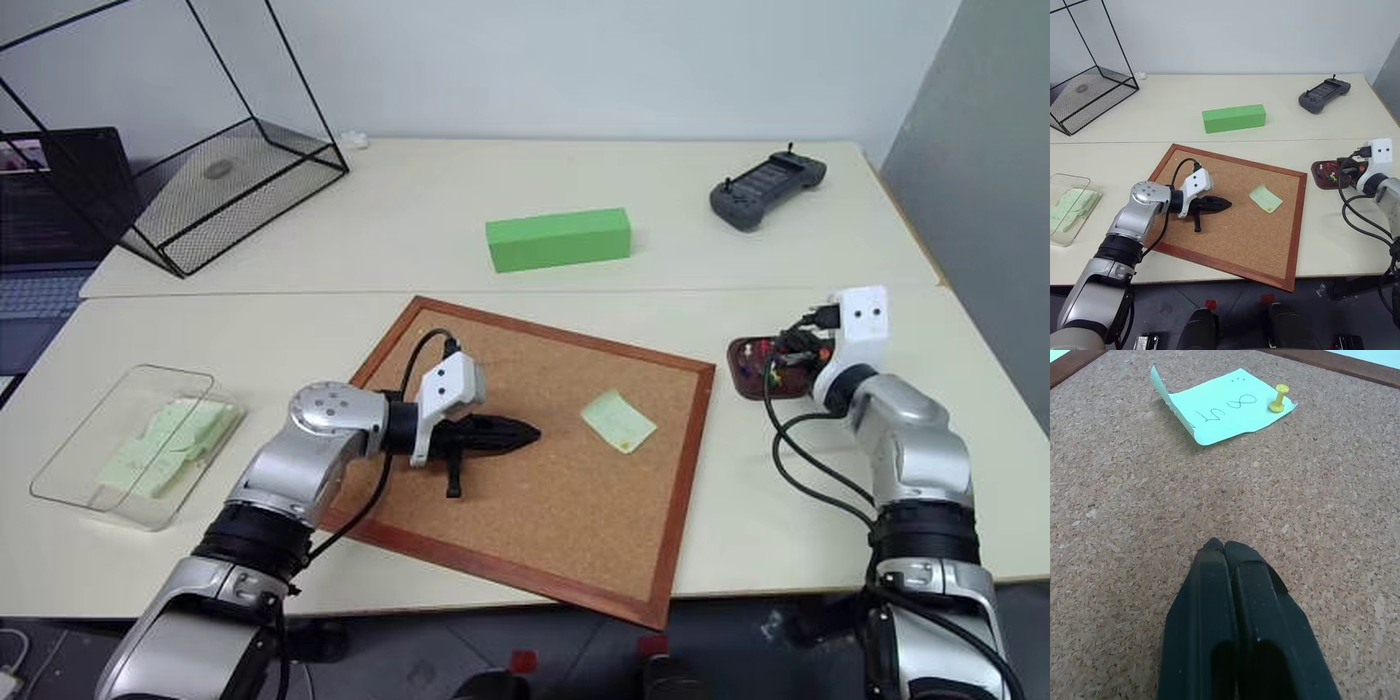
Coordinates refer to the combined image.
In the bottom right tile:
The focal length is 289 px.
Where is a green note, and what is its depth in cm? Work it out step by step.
Position in the image: (1222, 406)
Opposite edges: (1167, 405), (1293, 409)
Apparent size = sqrt((1293 - 1167)^2 + (409 - 405)^2) = 126 px
Physical size: about 6.8 cm
Distance = focal length * physical size / apparent size = 289 * 6.8 / 126 = 15.6 cm
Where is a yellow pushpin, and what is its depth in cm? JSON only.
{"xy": [1281, 395], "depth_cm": 14.4}
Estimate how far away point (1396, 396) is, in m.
0.164
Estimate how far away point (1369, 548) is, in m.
0.108
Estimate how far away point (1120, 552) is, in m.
0.105
